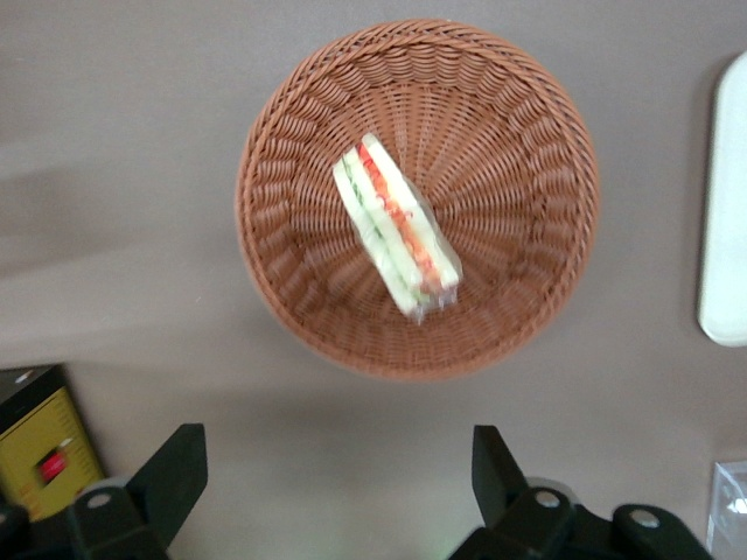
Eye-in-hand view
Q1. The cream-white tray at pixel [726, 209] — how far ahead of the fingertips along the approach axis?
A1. 25.8 cm

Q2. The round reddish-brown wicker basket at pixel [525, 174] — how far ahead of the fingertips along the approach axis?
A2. 24.7 cm

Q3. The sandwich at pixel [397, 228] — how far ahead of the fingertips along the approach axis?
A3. 17.7 cm

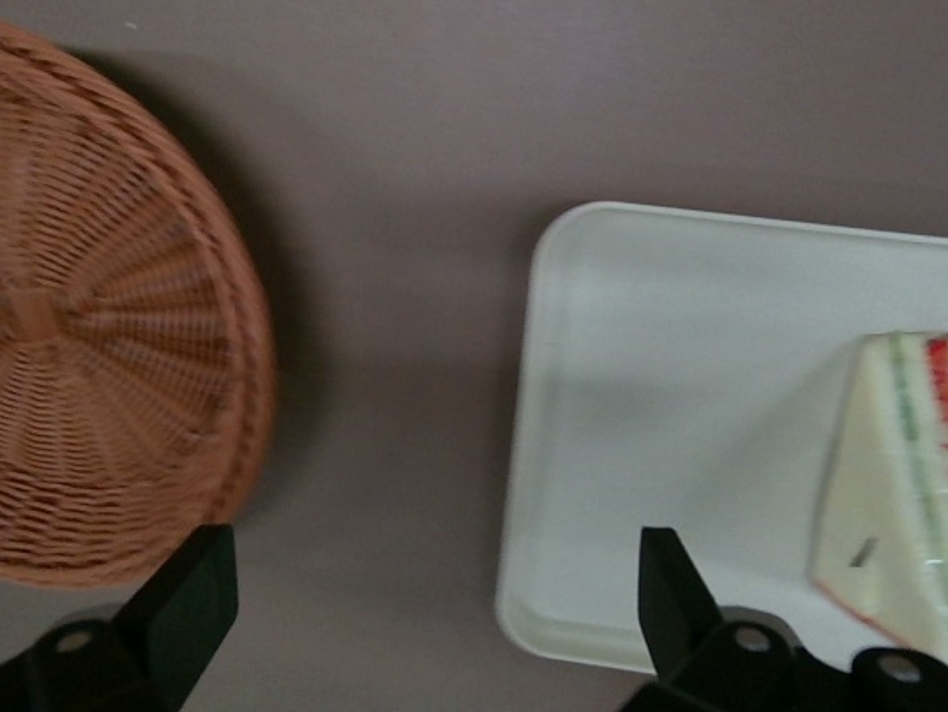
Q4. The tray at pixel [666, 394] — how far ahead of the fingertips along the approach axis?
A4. 18.8 cm

